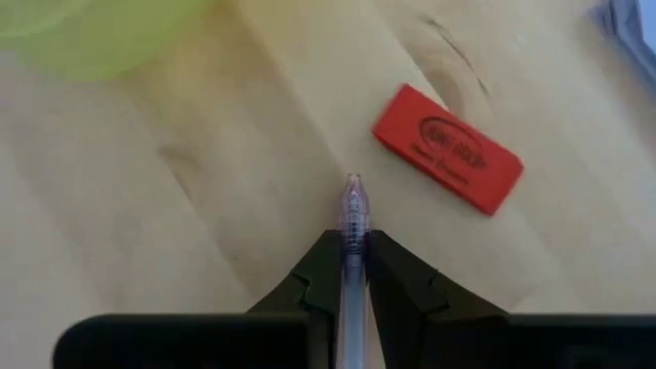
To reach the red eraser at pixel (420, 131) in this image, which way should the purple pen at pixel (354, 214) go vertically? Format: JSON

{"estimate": "up"}

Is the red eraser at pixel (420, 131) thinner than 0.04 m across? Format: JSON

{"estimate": true}

